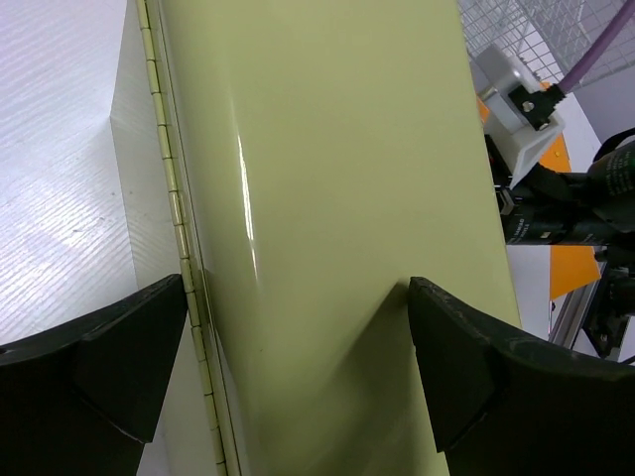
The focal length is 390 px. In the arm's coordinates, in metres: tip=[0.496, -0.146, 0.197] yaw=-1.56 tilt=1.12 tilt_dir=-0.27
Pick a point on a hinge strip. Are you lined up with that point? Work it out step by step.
Hinge strip: at (184, 228)
Going straight down, the gripper lands at: (296, 285)
Offset right in the image ≈ -0.041 m
Offset up in the image ≈ 0.020 m
Image right, in the arm's axes = (cos(yaw), sin(yaw)) = (cos(-1.56), sin(-1.56)) = (0.011, -1.000)
Image up, in the arm's axes = (-sin(yaw), cos(yaw)) = (1.000, 0.011)
Move = offset right · image right + offset up · image up = -0.041 · (0.011, -1.000) + 0.020 · (1.000, 0.011) = (0.020, 0.041) m
Target = tip + move = (0.496, -0.146) + (0.020, 0.041) = (0.516, -0.105) m
Length of the move = √(0.020² + 0.041²) = 0.046 m
Lined up (within 0.02 m)? 0.046 ≥ 0.02, so no
